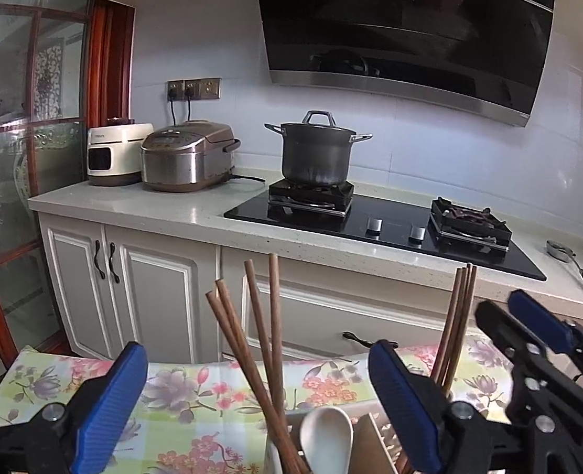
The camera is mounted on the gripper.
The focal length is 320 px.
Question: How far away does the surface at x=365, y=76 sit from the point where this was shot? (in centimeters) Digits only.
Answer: 93.8

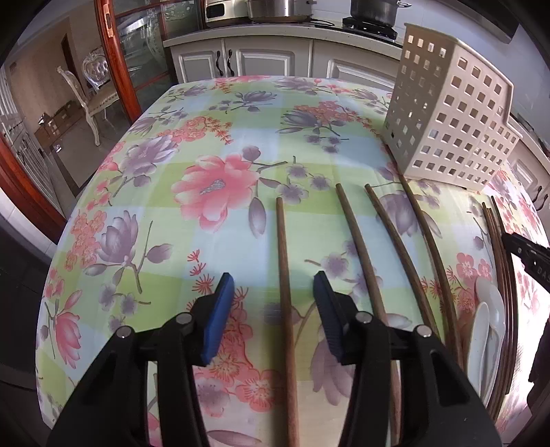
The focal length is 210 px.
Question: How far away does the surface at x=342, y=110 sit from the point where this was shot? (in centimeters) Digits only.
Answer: 25.5

